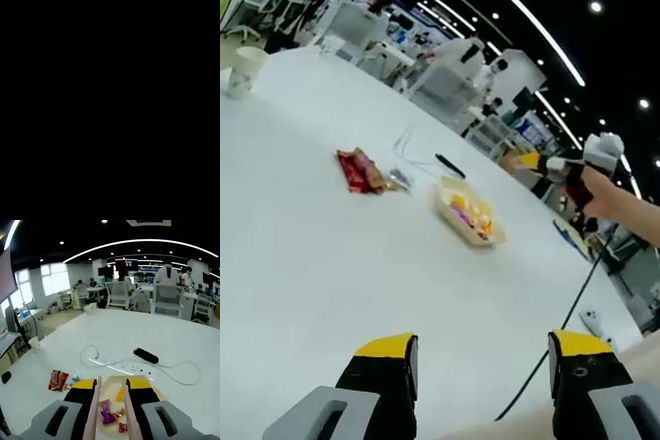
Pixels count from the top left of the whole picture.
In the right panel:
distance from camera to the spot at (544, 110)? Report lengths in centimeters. Its depth is about 477.8 centimeters.
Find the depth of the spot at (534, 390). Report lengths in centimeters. 30.2 centimeters from the camera.
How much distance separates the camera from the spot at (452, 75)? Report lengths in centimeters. It's 152.7 centimeters away.
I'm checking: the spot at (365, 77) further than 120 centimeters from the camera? No.
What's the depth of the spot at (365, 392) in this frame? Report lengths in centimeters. Depth: 6.3 centimeters.
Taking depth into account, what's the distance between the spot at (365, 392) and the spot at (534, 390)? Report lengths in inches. It's about 14.5 inches.
